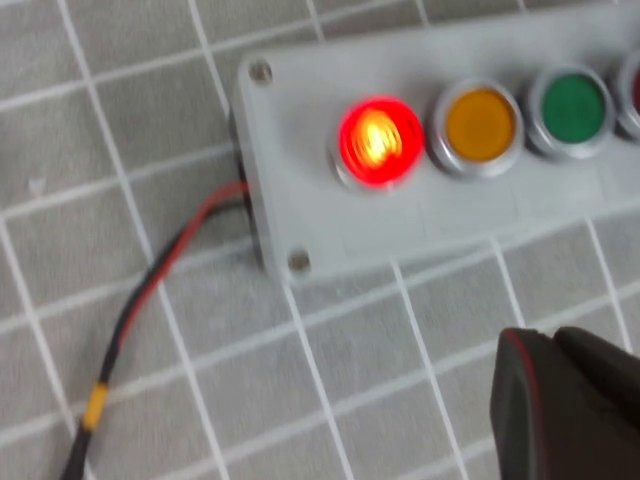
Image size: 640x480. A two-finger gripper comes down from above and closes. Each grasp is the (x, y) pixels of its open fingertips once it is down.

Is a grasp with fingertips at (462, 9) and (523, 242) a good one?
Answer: Yes

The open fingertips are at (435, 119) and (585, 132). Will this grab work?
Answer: No

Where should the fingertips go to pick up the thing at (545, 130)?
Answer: [[496, 46], [528, 204]]

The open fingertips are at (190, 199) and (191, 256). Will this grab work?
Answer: No

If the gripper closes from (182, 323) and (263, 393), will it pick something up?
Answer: No

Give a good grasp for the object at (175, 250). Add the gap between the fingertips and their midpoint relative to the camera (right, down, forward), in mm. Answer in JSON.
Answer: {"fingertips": [[157, 219], [214, 255]], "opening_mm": 26, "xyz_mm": [-51, -4, 243]}

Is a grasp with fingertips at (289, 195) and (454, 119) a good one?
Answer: No

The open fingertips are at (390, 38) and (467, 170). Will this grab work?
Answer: No

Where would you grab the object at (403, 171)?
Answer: [[324, 85], [416, 211]]

